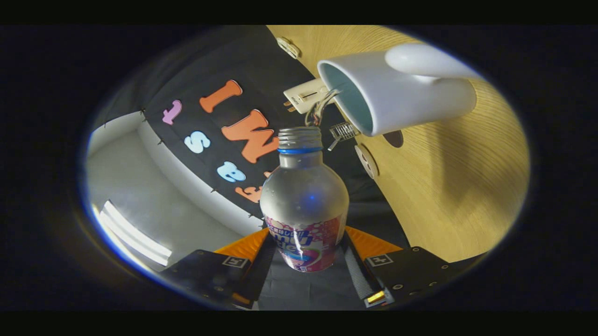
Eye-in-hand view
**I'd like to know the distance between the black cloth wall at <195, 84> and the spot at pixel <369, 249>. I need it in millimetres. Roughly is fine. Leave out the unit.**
1143

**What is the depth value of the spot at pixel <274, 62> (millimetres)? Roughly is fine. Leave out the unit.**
572

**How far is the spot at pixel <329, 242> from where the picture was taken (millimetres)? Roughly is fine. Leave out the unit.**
107

